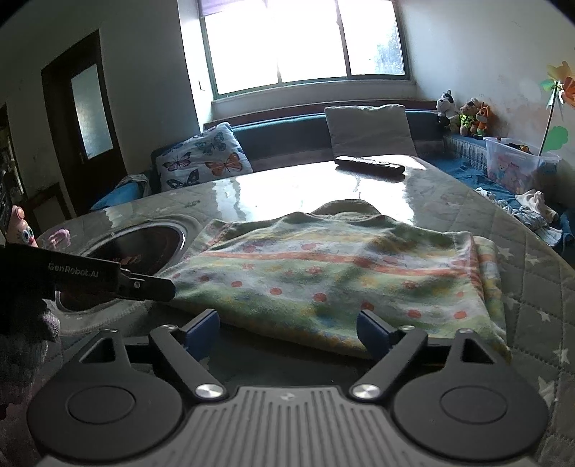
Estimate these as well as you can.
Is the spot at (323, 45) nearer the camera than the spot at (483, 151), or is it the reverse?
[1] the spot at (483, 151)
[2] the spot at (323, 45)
[1]
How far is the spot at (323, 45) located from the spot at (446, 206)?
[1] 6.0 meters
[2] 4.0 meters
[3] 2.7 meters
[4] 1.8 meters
[3]
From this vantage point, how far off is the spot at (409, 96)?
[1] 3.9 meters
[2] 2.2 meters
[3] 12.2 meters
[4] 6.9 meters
[2]
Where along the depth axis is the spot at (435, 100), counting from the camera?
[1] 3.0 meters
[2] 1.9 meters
[2]
